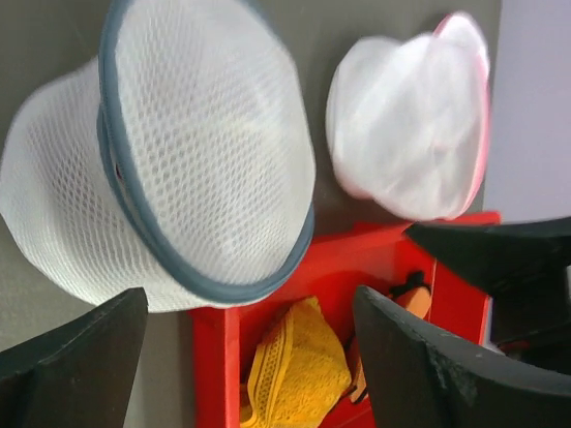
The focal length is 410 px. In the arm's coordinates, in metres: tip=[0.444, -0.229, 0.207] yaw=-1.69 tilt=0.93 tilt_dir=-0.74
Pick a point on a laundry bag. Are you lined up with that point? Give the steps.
Laundry bag: at (409, 113)
Where the gripper would land if lowered straight down: (208, 283)
Offset right in the image ≈ 0.265 m
Offset up in the image ≈ 0.105 m
Image right, in the arm's axes = (cos(yaw), sin(yaw)) = (cos(-1.69), sin(-1.69)) = (-0.119, -0.993)
Image up, in the arm's axes = (-sin(yaw), cos(yaw)) = (0.993, -0.119)
Move = offset right × image right + offset up × image up = 0.265 × (-0.119, -0.993) + 0.105 × (0.993, -0.119) = (0.073, -0.276) m
New position = tip + move = (0.444, -0.229) + (0.073, -0.276) = (0.517, -0.505) m
Distance to move = √(0.073² + (-0.276)²) = 0.285 m
Lined up (within 0.02 m)? 0.285 ≥ 0.02, so no
